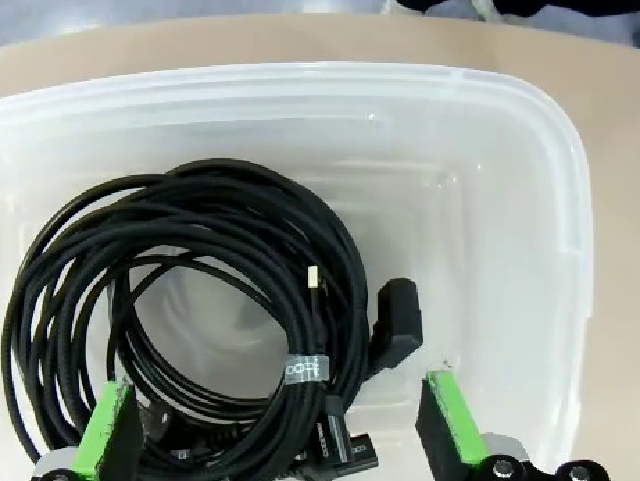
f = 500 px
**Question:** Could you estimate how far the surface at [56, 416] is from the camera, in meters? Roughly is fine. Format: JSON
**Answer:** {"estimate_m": 0.20}

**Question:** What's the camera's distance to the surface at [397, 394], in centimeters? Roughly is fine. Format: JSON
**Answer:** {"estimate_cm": 28}

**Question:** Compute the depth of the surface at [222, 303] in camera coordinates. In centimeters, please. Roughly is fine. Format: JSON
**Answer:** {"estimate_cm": 28}

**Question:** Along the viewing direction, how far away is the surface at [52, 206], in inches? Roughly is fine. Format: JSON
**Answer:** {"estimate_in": 11}

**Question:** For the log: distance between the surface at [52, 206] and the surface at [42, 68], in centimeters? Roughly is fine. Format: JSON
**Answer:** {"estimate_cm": 9}

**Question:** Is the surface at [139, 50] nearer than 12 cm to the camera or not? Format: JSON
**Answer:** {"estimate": false}

